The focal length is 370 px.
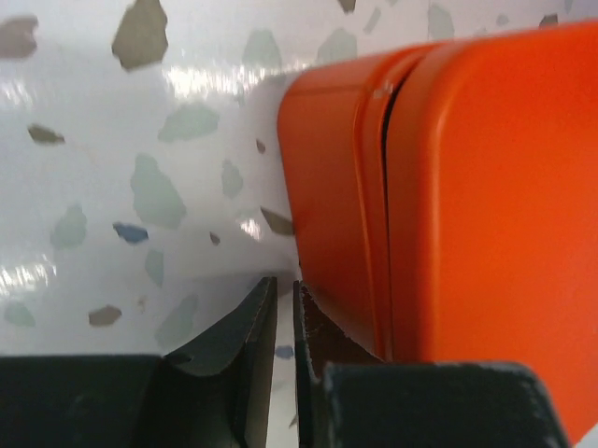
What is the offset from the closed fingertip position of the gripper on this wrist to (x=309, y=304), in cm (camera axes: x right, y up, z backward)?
(1.0, 0.1, 3.8)

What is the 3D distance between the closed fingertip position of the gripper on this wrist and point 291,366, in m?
0.046

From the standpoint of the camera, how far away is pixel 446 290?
0.092 meters

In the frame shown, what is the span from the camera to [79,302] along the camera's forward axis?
0.123 m

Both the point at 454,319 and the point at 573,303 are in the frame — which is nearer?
the point at 454,319

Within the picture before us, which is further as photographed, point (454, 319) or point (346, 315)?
point (346, 315)

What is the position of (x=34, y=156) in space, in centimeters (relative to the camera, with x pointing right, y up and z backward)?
(-8.0, 2.1, -10.6)

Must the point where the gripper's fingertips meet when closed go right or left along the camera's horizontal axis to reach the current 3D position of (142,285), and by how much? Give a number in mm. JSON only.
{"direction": "left", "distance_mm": 50}

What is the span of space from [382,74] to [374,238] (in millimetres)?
43

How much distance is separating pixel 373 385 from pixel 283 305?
5.08 inches

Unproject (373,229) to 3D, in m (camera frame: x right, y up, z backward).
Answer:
(0.019, -0.001, -0.102)

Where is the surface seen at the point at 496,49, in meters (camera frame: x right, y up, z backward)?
(0.044, 0.040, -0.082)

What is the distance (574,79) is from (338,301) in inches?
3.76

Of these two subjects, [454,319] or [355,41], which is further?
[355,41]

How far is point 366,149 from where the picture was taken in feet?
0.312

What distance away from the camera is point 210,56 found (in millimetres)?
119

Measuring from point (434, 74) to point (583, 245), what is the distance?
0.270ft

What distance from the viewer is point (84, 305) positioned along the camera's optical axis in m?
0.124

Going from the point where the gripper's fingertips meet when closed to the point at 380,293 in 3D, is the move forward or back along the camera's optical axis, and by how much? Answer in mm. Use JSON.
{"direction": "back", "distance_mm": 42}

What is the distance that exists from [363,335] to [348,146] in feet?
0.206

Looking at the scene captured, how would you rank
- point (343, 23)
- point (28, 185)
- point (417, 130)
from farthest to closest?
point (343, 23) → point (28, 185) → point (417, 130)

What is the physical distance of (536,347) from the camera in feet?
0.386

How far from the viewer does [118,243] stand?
0.403 ft

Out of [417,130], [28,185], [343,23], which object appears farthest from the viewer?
[343,23]

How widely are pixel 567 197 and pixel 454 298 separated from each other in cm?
5.0

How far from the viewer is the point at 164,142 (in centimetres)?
12.0

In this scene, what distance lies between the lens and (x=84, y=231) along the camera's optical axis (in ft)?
0.385
